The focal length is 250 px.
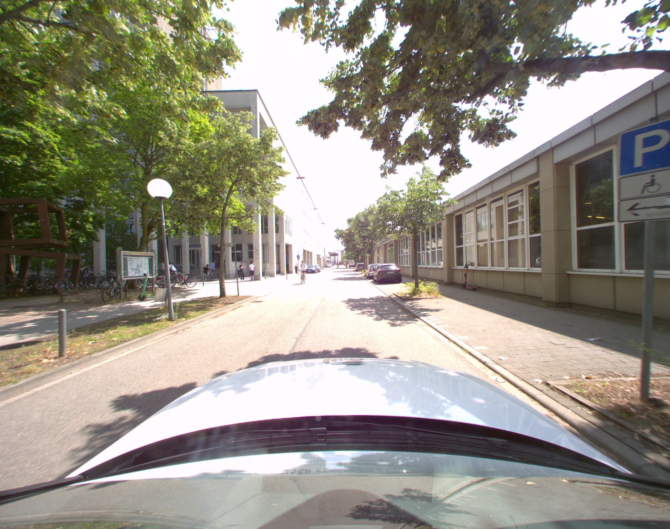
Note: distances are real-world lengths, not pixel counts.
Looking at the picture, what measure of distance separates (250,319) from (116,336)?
9.45 feet

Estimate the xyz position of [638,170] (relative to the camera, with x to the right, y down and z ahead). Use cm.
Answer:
(286, -88, 240)

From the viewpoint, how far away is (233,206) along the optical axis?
14.3 metres

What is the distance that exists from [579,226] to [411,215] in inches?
203

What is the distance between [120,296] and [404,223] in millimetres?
12959

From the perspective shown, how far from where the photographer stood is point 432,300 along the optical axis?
948cm

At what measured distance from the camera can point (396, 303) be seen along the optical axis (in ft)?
31.7

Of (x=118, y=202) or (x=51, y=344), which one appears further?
(x=118, y=202)

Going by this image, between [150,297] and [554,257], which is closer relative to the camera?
[554,257]

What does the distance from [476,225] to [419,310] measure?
7090 mm

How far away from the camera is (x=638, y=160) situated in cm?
240

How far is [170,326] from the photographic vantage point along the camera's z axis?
20.5ft

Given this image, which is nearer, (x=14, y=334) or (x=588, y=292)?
(x=14, y=334)

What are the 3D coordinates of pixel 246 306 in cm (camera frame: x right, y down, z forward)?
(-360, 168, 972)

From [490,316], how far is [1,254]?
20.4m

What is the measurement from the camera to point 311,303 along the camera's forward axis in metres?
9.65

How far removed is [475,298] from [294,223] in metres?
37.2

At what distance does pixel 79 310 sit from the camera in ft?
27.7

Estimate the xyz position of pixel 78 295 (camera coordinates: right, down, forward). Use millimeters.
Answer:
(-12704, 1571, 12208)

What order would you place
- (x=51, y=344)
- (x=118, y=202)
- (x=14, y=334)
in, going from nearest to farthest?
(x=51, y=344), (x=14, y=334), (x=118, y=202)

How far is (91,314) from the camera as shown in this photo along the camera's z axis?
25.7 ft

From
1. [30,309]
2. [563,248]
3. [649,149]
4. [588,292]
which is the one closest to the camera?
[649,149]

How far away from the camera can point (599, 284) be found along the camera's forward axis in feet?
20.9
